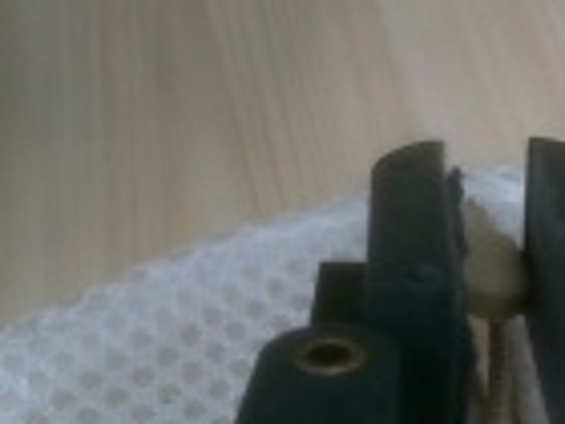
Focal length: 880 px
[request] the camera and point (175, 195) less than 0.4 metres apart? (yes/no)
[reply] yes
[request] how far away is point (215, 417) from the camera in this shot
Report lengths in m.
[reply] The camera is separated from point (215, 417) by 0.129 metres.
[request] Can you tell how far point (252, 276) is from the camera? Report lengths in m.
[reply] The range from the camera to point (252, 276) is 0.143 metres.
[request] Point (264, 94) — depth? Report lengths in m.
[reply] The camera is separated from point (264, 94) by 0.173 metres.
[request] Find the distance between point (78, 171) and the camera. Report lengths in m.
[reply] Looking through the camera, point (78, 171) is about 0.177 metres away.
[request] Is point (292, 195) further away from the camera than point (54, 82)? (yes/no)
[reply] no
